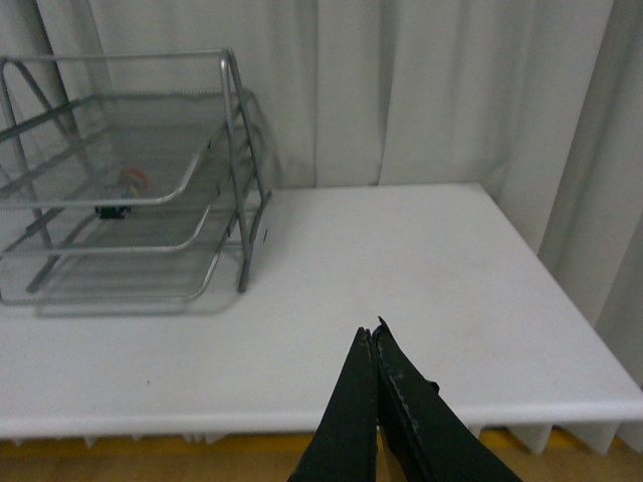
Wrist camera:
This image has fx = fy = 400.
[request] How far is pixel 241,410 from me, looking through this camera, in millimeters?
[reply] About 371 millimeters.
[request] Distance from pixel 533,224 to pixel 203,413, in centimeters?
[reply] About 62 centimeters.
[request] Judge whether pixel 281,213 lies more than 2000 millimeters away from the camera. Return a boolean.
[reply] False
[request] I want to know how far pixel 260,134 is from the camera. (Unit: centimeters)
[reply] About 68 centimeters.
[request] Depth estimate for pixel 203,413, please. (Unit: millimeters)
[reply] About 369 millimeters.
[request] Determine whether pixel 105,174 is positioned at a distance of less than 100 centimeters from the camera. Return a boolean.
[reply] True
